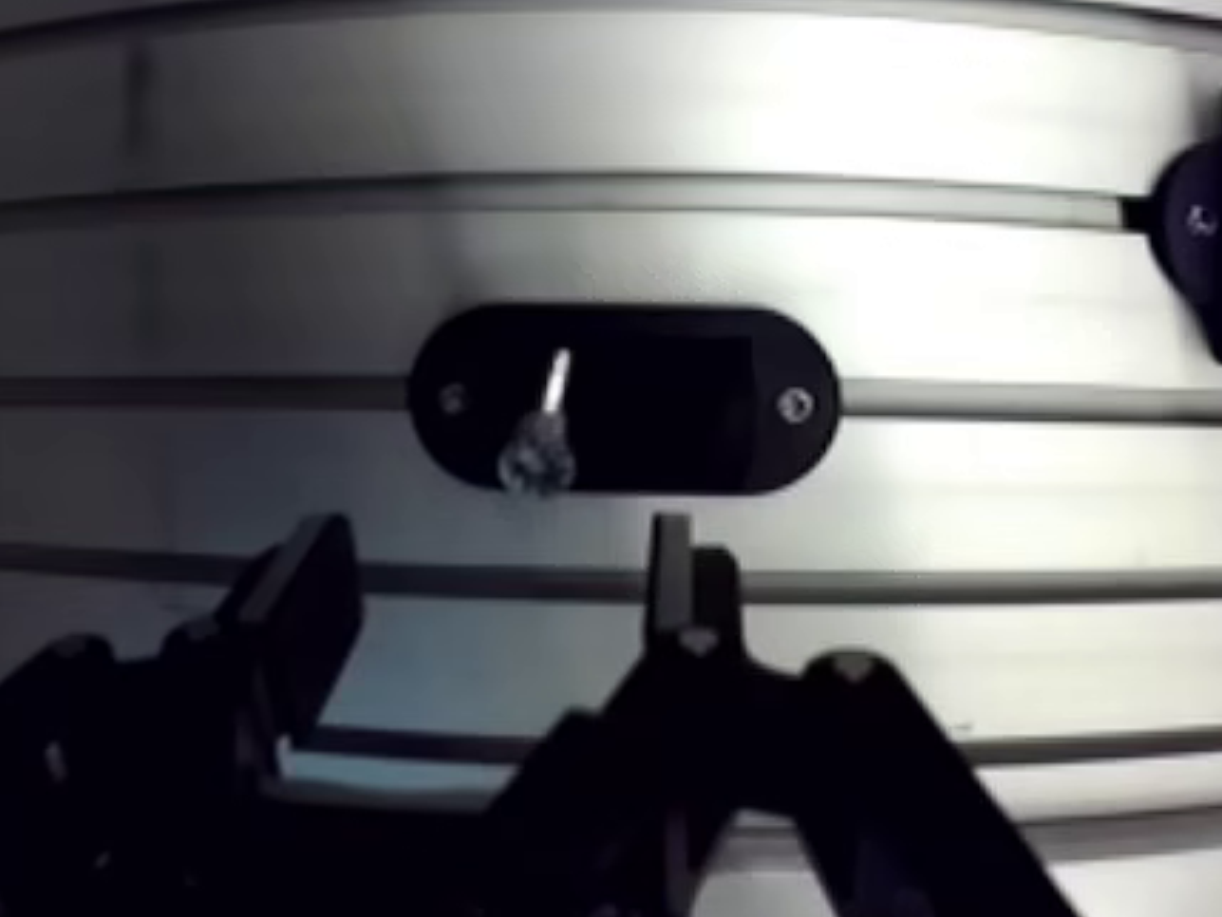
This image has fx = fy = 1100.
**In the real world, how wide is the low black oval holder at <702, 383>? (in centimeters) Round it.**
4 cm.

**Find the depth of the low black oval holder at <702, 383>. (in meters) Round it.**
0.25 m.

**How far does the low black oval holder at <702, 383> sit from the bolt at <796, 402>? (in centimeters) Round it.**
2 cm.

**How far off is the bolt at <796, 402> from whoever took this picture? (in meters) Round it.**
0.26 m.

